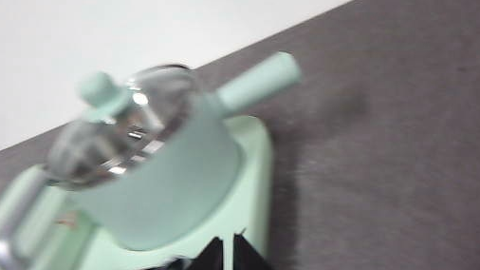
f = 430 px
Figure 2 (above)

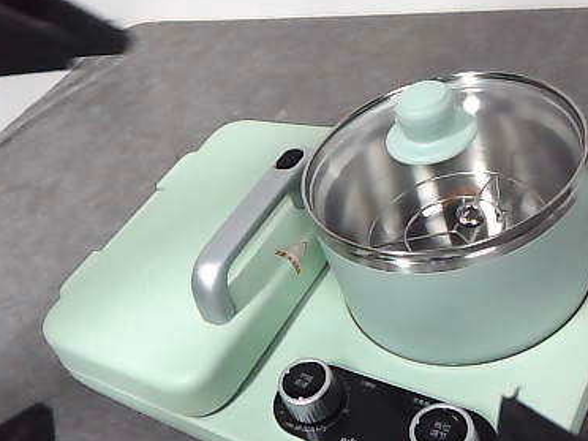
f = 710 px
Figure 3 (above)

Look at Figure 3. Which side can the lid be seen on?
Right
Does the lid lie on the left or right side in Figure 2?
Left
